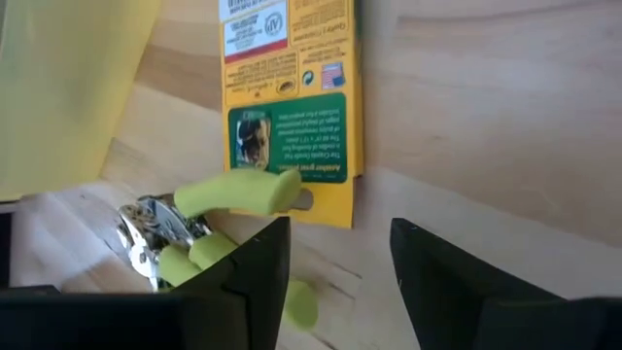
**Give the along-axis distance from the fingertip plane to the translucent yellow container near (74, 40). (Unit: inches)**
4.2 inches from the fingertips.

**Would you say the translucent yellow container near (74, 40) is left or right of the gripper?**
For the translucent yellow container near (74, 40), it's left.

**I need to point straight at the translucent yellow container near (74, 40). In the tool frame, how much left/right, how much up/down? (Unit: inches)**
Shift 6.0 inches left and 2.6 inches up.

